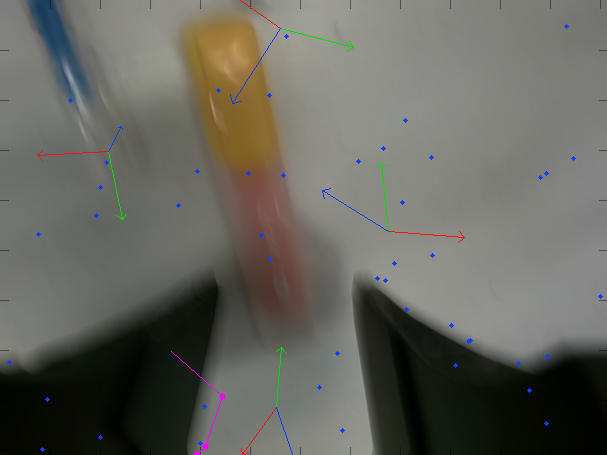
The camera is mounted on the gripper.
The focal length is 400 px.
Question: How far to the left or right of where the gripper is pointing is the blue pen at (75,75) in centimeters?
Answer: That's 6cm left.

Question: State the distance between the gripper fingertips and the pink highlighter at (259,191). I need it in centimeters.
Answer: Approximately 4cm.

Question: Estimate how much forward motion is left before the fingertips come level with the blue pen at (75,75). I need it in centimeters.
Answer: Roughly 3cm ahead of the tips.

